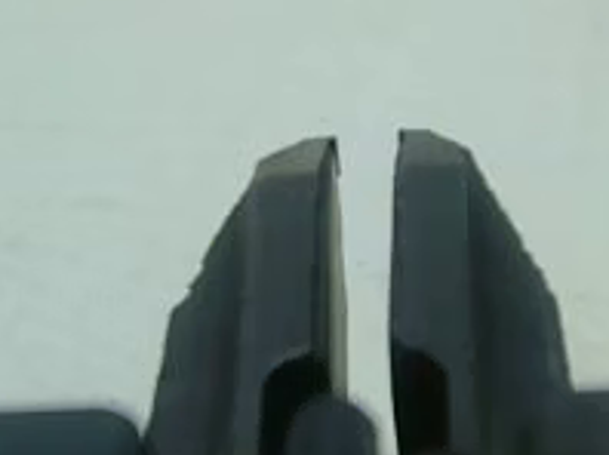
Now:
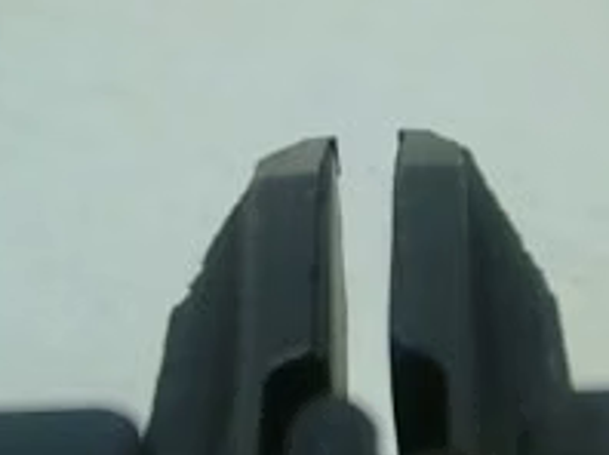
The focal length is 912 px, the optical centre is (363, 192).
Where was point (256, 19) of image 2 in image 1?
[233, 120]
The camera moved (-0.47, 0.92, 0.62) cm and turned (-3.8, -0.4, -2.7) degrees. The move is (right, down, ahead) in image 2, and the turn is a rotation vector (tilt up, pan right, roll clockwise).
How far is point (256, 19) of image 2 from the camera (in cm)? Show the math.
In image 1: (233, 120)
Lens distortion: small
Corrected for the turn = (233, 120) rotated by (3.8, 0.4, 2.7) degrees = (244, 53)
Disparity in y = 53 - 19 = 34 px
Pixels from centre = 53 - 192 = -139 px
Depth = (focal length * move down - pixels from centre * move ahead) / disparity = (912 * 0.92 - (-139) * 0.62) / 34 = (839.04 - (-86.18)) / 34 = 925.22 / 34 = 27.2 cm
